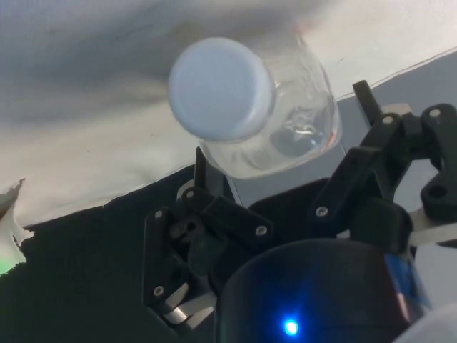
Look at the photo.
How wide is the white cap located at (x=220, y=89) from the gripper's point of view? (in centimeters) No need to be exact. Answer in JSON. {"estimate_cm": 3}
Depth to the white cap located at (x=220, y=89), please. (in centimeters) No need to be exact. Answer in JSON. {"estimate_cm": 13}
